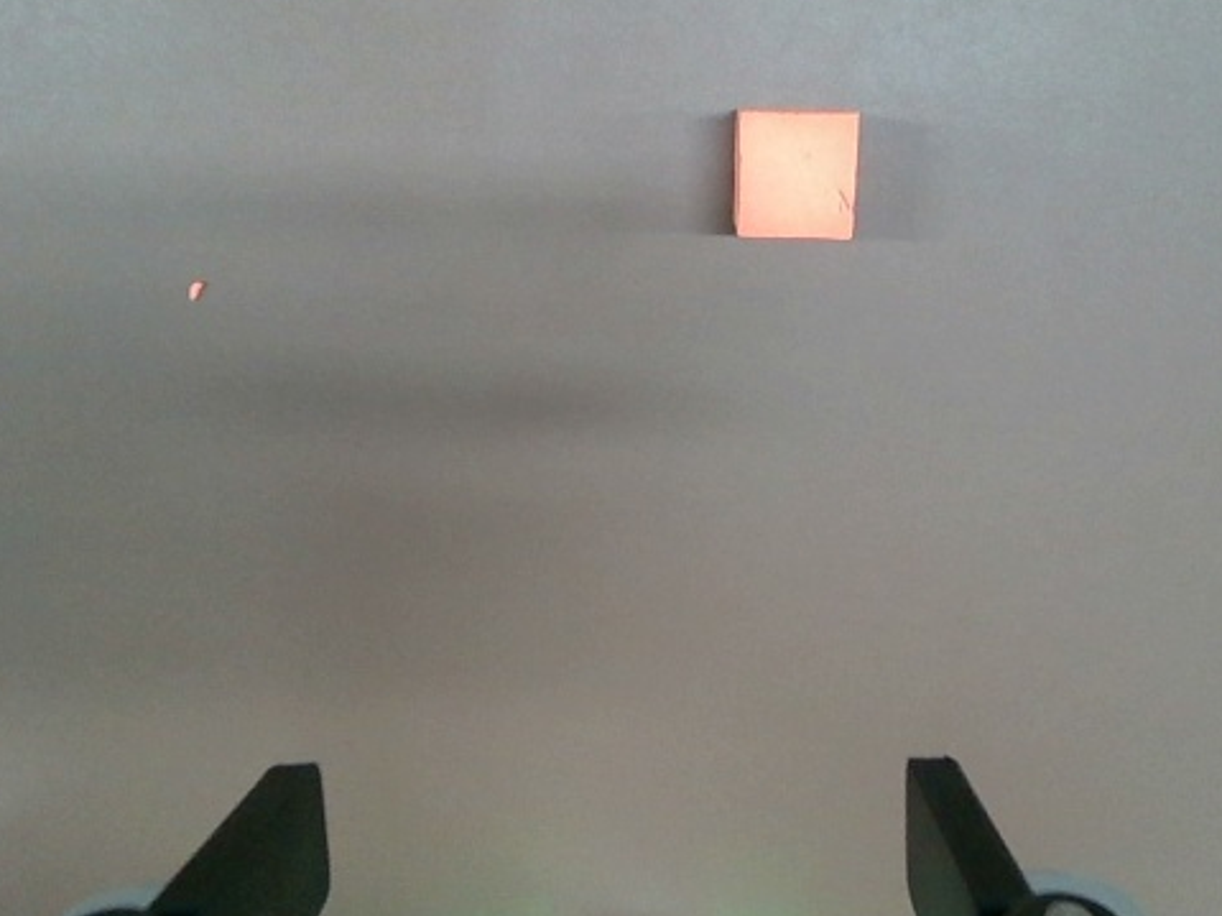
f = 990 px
How much jaw opening does the orange block near <797, 154> require in millimetres? A rough figure will do. Spell it out.
Answer:
sixty millimetres
Range to the orange block near <797, 154> in millimetres? A rough figure will do. Spell it out.
Answer:
four hundred ninety-two millimetres
